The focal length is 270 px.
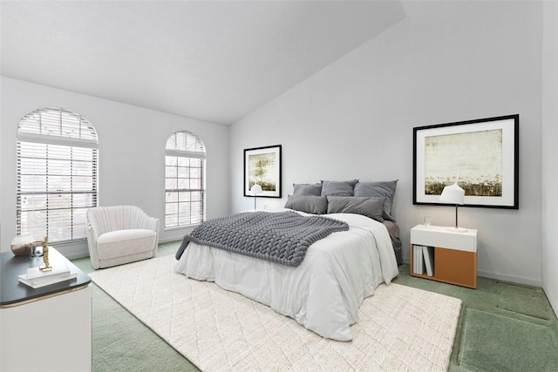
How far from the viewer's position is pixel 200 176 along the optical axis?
577cm

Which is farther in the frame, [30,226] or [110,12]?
[30,226]

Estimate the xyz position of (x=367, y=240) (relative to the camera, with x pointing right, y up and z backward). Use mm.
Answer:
(912, -566, -2807)

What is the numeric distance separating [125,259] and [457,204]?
14.0 feet

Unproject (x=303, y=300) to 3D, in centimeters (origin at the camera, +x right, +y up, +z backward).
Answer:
(20, -92, -218)

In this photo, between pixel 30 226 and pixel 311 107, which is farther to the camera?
pixel 311 107

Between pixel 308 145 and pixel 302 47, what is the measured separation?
1567 mm

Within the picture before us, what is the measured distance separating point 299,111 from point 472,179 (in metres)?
2.86

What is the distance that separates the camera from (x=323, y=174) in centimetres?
461

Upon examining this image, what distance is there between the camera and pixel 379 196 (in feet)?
12.3

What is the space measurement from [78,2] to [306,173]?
3.63 metres

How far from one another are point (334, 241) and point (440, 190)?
1.97 meters

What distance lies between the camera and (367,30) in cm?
387

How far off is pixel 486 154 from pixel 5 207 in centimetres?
589

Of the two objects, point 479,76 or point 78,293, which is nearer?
point 78,293

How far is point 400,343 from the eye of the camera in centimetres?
190

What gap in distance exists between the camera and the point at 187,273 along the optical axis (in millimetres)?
3166

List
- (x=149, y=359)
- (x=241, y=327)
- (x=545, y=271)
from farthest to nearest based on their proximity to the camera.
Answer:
(x=545, y=271)
(x=241, y=327)
(x=149, y=359)

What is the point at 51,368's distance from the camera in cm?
113

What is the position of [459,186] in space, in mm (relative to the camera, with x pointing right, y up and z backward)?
(2078, -10, -3143)

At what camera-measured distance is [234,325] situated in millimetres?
2150

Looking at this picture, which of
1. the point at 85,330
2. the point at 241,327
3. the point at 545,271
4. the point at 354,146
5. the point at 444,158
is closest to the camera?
the point at 85,330

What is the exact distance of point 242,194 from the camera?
19.3 ft
